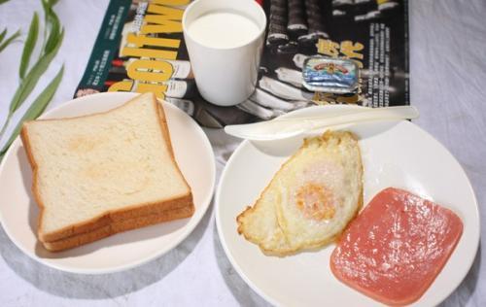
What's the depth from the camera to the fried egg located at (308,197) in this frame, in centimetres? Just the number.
52.4
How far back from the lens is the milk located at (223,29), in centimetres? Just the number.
58.7
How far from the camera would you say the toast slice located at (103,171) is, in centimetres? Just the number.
54.1
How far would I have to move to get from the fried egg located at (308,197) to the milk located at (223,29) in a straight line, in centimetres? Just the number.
16.2
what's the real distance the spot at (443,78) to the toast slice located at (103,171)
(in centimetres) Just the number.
31.8
